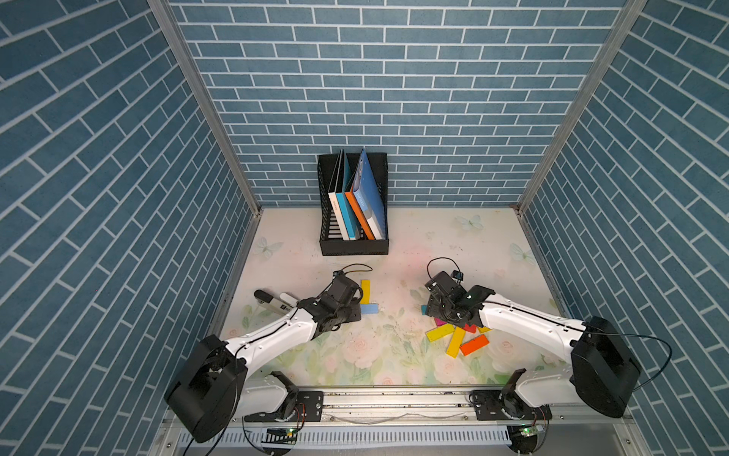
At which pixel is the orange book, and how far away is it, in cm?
(370, 236), 101.3 cm
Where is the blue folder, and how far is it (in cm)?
(371, 203), 96.5 cm
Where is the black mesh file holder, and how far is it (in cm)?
(354, 210), 92.0 cm
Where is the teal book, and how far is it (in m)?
(347, 208), 0.898 m
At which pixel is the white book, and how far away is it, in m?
(334, 198), 0.860 m
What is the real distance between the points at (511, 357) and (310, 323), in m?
0.633
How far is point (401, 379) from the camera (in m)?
0.802
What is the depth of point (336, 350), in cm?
85.5
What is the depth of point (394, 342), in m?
0.870
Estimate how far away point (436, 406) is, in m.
0.771
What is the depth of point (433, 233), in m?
1.159
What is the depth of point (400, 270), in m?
1.056
